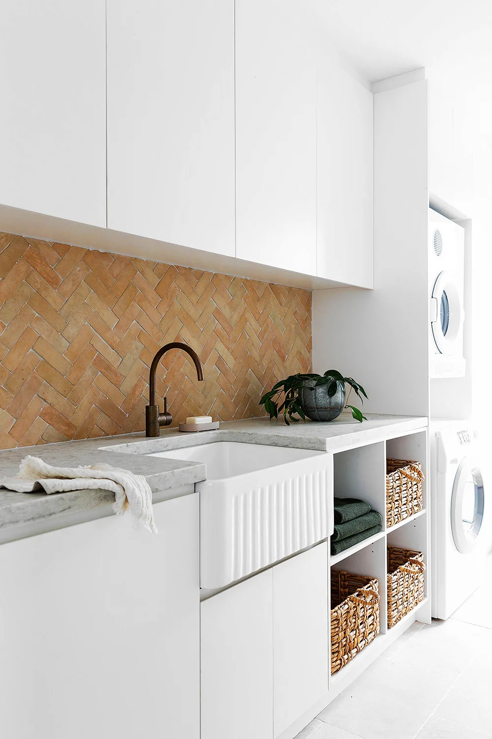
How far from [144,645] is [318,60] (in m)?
2.20

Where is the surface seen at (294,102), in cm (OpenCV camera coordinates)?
(19, -102, 214)

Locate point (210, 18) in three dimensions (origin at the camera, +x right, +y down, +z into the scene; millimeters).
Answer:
(-112, -1100, 1757)

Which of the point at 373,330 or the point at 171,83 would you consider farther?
the point at 373,330

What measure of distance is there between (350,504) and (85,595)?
1.23 meters

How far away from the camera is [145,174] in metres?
1.56

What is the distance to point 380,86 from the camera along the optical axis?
2.68 metres

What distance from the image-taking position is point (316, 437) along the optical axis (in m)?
1.86

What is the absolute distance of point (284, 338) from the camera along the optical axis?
108 inches

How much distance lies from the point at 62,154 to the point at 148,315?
2.58ft

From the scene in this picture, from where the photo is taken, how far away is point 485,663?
7.32 ft

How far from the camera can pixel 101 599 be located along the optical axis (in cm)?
109

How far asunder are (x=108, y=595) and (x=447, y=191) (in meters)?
2.54

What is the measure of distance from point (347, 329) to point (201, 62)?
58.0 inches

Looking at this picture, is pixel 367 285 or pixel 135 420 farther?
pixel 367 285

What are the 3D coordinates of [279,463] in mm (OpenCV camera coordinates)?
(112, 314, 1867)

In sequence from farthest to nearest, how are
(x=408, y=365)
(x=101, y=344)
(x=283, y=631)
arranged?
(x=408, y=365) → (x=101, y=344) → (x=283, y=631)

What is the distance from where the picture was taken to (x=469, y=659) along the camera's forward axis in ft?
7.43

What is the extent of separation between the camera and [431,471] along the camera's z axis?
8.58 feet

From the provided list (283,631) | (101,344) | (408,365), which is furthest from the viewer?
(408,365)

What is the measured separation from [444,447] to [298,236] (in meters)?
1.19

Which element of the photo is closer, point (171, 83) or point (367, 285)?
point (171, 83)

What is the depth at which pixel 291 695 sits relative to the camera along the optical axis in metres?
1.65
